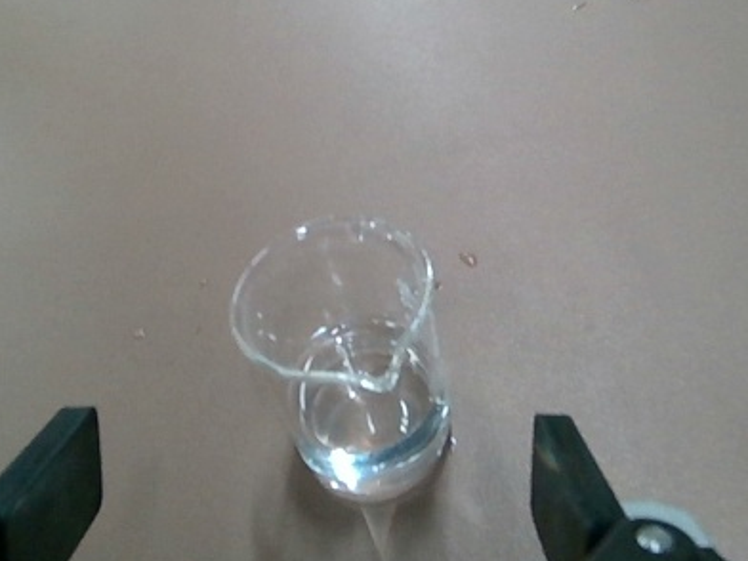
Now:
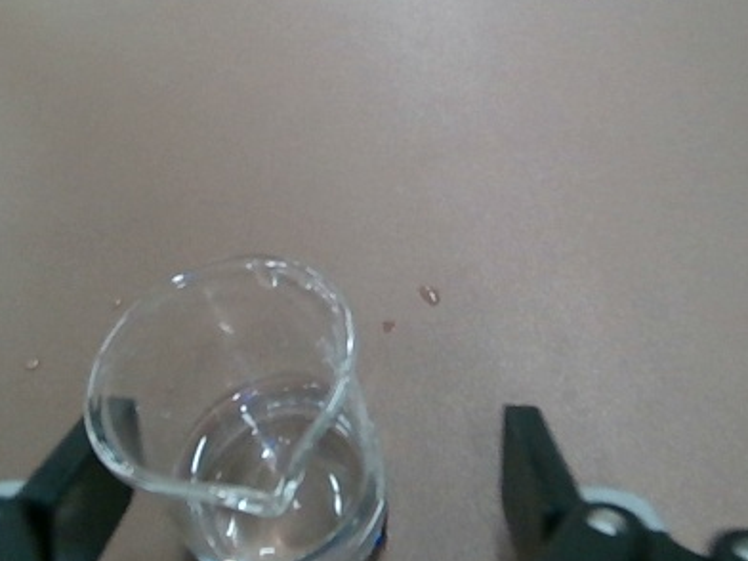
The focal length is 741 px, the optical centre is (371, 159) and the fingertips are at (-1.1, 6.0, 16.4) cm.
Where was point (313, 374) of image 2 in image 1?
[393, 311]
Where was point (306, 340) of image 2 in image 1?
[387, 282]
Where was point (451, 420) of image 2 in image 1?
[494, 353]
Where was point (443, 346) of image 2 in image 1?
[483, 297]
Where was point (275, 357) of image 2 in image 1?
[364, 298]
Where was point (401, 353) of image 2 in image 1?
[449, 305]
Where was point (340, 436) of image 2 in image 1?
[411, 367]
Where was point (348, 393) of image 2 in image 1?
[427, 313]
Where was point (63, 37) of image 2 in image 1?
[116, 64]
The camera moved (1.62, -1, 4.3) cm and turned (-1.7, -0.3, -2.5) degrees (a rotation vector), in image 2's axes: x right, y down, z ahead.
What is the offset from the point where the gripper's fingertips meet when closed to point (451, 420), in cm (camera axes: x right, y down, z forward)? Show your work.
Match in image 1: (494, 353)
Lens distortion: small
Without the rotation = (494, 353) rotated by (1.7, 0.3, 2.5) degrees = (489, 335)
Shift in y = 335 - 420 = -85 px
Pixels from centre = 335 - 159 = 176 px
Depth = (focal length · move down - pixels from centre · move ahead) / shift = (741 · (-1) - 176 · 4.3) / (-85) = (-741 - 756.8) / (-85) = -1497.8 / (-85) = 17.6 cm
Right of the camera = (x - centre x) · depth / focal length = (451 - 371) · 17.6 / 741 = 1.9 cm
Down from the camera = (y - centre y) · depth / focal length = (420 - 159) · 17.6 / 741 = 6.2 cm
From the fingertips = (right, down, depth) - fingertips = (1.9, 6.2, 17.6) - (-1.1, 6.0, 16.4) = (3.0, 0.2, 1.2) cm
Between the fingers? maybe
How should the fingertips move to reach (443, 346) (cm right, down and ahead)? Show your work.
Match in image 1: (483, 297)
Lens distortion: small
Without the rotation = (483, 297) rotated by (1.7, 0.3, 2.5) degrees = (481, 279)
Shift in y = 279 - 346 = -67 px
Pixels from centre = 279 - 159 = 120 px
Depth = (focal length · move down - pixels from centre · move ahead) / shift = (741 · (-1) - 120 · 4.3) / (-67) = (-741 - 516) / (-67) = -1257 / (-67) = 18.8 cm
Right of the camera = (x - centre x) · depth / focal length = (443 - 371) · 18.8 / 741 = 1.8 cm
Down from the camera = (y - centre y) · depth / focal length = (346 - 159) · 18.8 / 741 = 4.7 cm
From the fingertips = (right, down, depth) - fingertips = (1.8, 4.7, 18.8) - (-1.1, 6.0, 16.4) = (2.9, -1.3, 2.4) cm
Between the fingers? no
